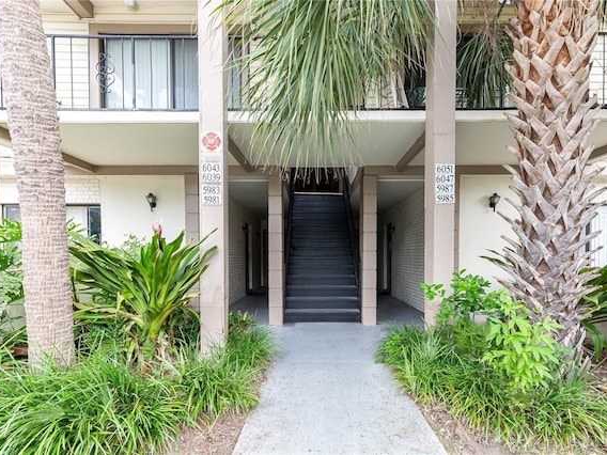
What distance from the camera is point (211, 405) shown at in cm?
269

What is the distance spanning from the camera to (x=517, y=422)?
239 centimetres

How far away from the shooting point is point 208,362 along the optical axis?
305cm

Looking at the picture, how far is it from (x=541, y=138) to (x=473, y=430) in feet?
8.36

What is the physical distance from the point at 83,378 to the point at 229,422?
1.19 meters

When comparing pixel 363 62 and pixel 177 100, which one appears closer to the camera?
pixel 363 62

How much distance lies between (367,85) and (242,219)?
676cm

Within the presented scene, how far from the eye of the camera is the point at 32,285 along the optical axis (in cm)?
276

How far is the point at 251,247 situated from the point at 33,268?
7.98 meters

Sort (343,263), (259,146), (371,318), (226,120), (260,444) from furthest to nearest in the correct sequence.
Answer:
(343,263), (371,318), (259,146), (226,120), (260,444)

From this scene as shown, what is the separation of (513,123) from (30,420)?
4.50m

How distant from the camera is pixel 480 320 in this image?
5.41 metres

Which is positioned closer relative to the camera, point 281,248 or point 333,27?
point 333,27

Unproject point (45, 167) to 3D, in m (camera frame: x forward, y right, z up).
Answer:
(2.74, -2.18, 0.51)

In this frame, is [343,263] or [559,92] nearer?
[559,92]

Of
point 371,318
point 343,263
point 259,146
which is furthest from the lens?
point 343,263

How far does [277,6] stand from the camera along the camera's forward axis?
2773 millimetres

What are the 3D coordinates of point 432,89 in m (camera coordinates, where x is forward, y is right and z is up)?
(3.76, 1.55, 1.66)

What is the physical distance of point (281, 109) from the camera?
3.05 meters

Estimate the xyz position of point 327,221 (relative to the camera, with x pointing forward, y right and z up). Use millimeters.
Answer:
(8688, 664, 163)

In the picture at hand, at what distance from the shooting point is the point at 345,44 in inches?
113

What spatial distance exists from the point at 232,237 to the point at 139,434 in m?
6.01

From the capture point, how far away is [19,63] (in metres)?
2.68
